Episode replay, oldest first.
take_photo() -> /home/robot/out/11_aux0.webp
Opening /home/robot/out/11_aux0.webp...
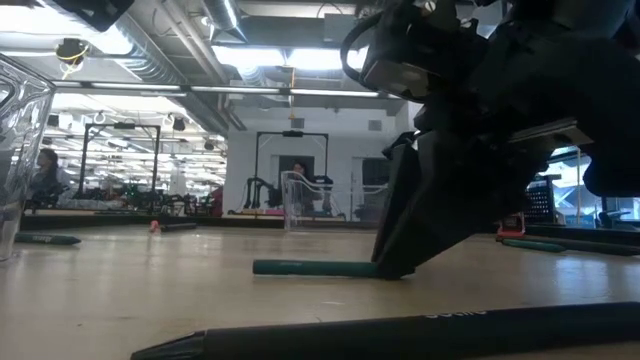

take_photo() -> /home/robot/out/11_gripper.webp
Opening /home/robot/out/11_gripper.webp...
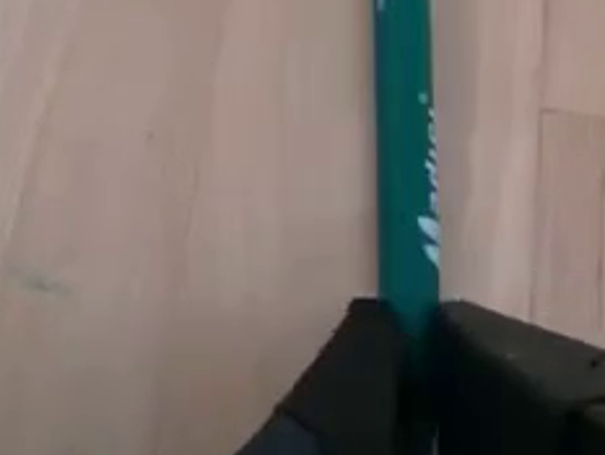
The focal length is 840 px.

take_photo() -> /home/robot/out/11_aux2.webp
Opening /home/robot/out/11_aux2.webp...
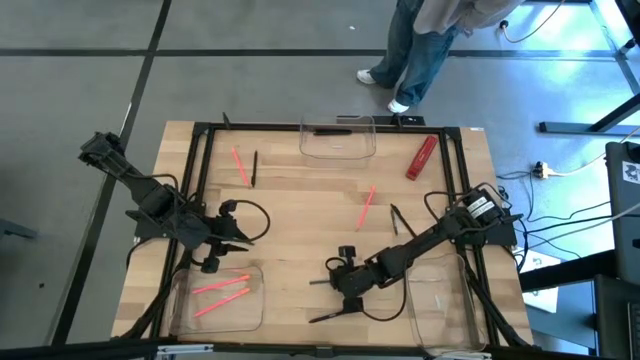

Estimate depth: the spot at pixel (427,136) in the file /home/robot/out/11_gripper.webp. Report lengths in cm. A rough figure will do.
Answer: 11 centimeters
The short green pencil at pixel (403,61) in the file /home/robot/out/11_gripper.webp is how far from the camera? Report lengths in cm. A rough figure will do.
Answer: 12 centimeters
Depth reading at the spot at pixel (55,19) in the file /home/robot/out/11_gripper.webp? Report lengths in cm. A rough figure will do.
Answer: 12 centimeters
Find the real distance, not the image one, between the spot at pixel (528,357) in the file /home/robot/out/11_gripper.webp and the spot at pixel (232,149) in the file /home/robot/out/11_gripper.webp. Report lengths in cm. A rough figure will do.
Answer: 5 centimeters
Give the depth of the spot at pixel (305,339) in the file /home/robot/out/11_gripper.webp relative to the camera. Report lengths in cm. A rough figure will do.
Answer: 11 centimeters
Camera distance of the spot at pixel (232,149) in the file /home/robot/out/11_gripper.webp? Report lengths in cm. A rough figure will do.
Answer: 12 centimeters
